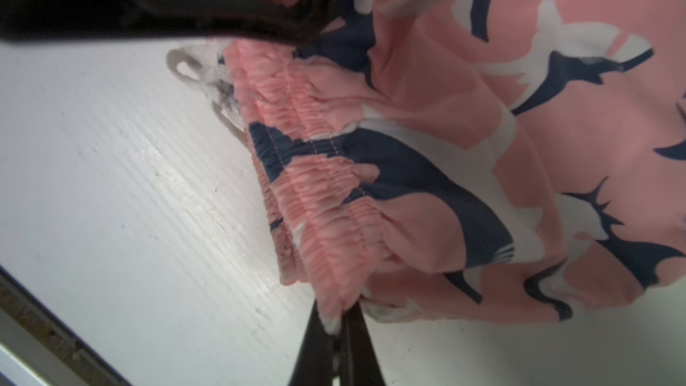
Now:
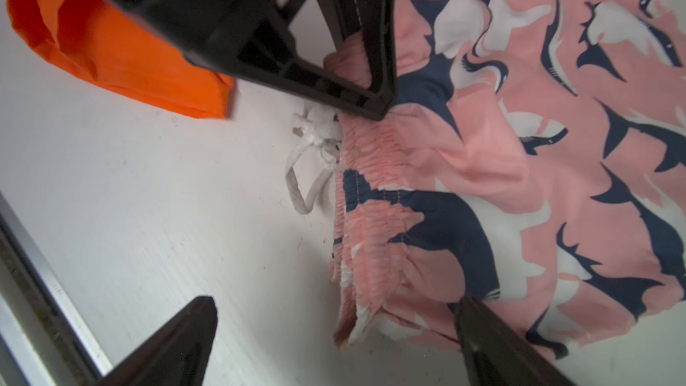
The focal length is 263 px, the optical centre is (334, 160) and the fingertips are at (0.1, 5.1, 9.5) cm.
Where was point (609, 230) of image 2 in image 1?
[655, 189]
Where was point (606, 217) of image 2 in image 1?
[661, 174]
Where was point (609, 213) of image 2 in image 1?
[667, 170]
